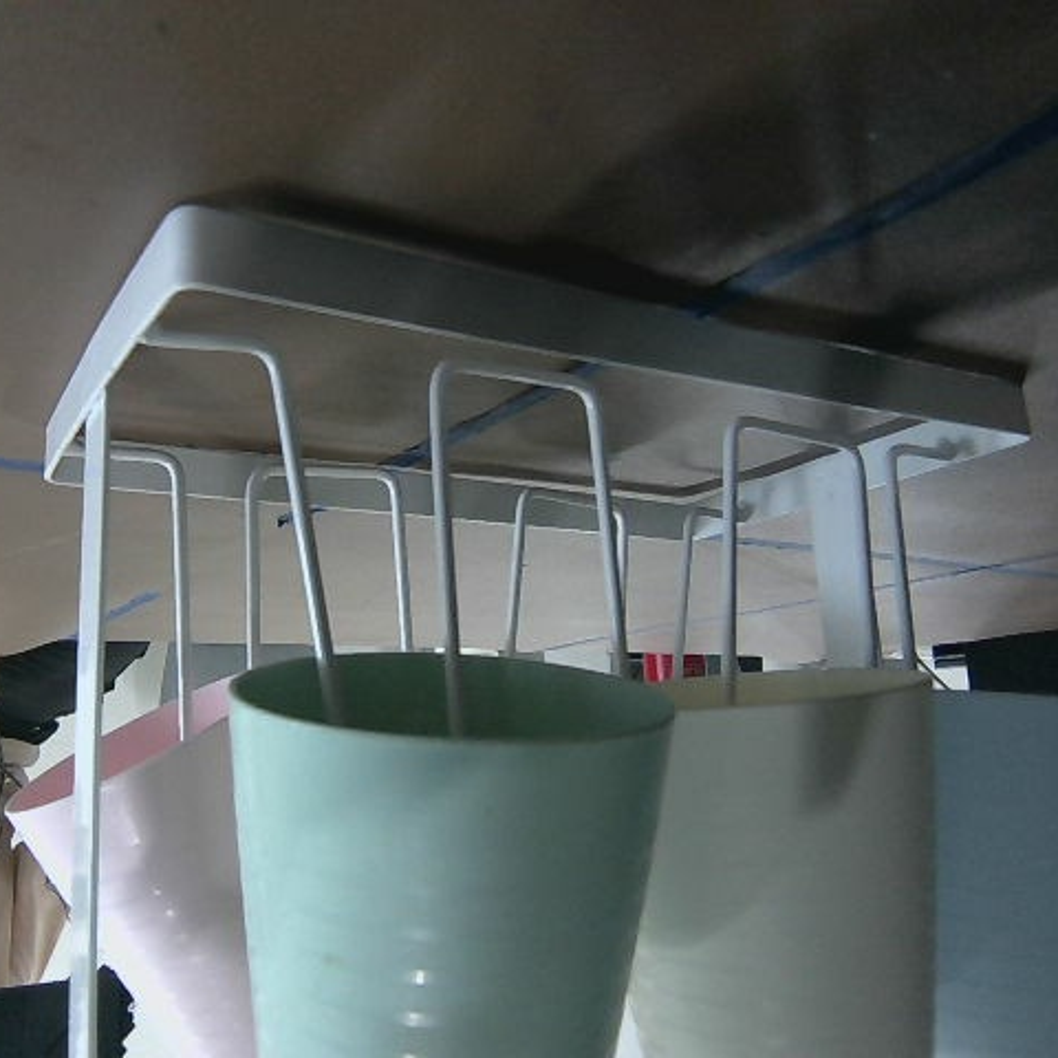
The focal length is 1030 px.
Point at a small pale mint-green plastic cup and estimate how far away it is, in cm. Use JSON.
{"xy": [444, 887], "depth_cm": 14.4}
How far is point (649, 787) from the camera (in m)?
0.16
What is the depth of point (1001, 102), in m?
0.15
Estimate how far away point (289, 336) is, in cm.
22.1
